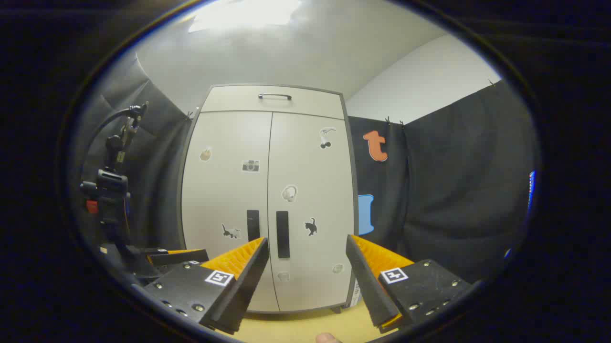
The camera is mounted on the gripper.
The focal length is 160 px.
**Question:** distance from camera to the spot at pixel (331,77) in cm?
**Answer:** 174.5 cm.

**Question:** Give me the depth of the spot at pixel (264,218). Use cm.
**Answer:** Maybe 34.0 cm.

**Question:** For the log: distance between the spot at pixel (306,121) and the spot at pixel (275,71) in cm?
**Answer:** Looks like 185.1 cm.

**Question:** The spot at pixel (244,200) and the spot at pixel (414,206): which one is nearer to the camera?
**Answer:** That's the spot at pixel (244,200).

